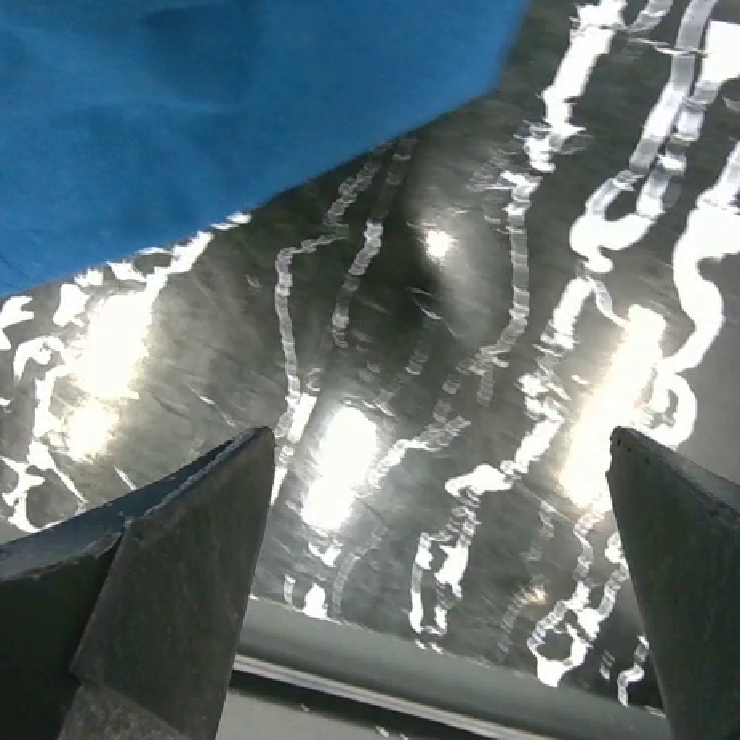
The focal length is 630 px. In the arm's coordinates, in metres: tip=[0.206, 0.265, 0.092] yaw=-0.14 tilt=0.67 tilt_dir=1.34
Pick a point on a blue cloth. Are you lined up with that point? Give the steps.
Blue cloth: pixel (112, 111)
Where the gripper would land if lowered vertically: (425, 371)
Error right in the picture ~ -0.093 m
Error up in the picture ~ 0.086 m
Picture right, in the arm's axes = (cos(yaw), sin(yaw)) = (cos(-0.14), sin(-0.14)) = (0.990, -0.140)
Picture up, in the arm's axes = (-sin(yaw), cos(yaw)) = (0.140, 0.990)
Move = error right * picture right + error up * picture up = -0.093 * (0.990, -0.140) + 0.086 * (0.140, 0.990) = (-0.080, 0.098) m
Goal = tip + move = (0.206, 0.265) + (-0.080, 0.098) = (0.126, 0.363) m
Distance to move = sqrt((-0.080)**2 + 0.098**2) = 0.127 m
Lined up (within 0.02 m)? 0.127 >= 0.02, so no
